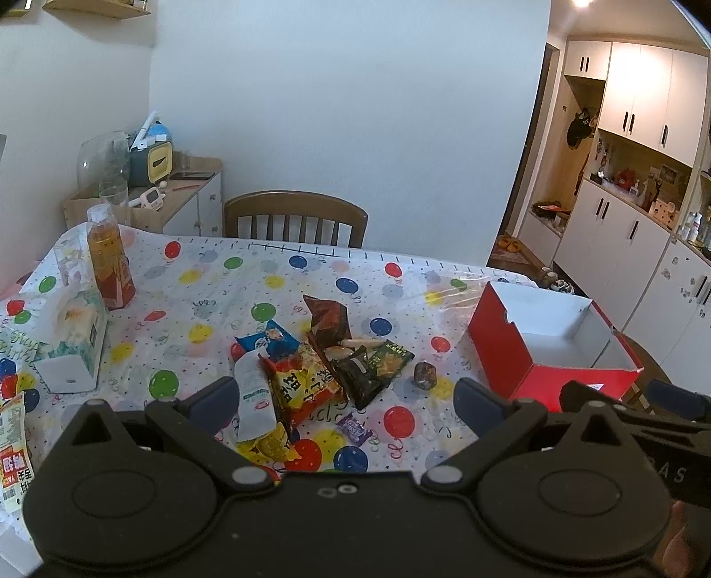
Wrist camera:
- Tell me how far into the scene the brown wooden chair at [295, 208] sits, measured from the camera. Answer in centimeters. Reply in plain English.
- Relative to the camera, the brown wooden chair at [295, 208] sits at a depth of 98.5 cm.
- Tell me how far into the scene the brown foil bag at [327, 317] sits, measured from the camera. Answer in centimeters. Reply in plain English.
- Relative to the camera, the brown foil bag at [327, 317] sits at a depth of 48.2 cm.
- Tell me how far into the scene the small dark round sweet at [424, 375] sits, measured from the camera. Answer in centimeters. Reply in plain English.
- Relative to the camera, the small dark round sweet at [424, 375] sits at a depth of 45.4 cm.
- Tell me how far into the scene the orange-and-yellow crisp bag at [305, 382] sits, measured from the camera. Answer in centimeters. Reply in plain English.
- Relative to the camera, the orange-and-yellow crisp bag at [305, 382] sits at a depth of 38.1 cm.
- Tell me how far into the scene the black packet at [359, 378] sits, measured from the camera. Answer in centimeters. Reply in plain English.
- Relative to the camera, the black packet at [359, 378] sits at a depth of 41.9 cm.
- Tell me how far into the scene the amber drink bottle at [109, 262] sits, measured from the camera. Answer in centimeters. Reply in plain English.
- Relative to the camera, the amber drink bottle at [109, 262] sits at a depth of 44.3 cm.
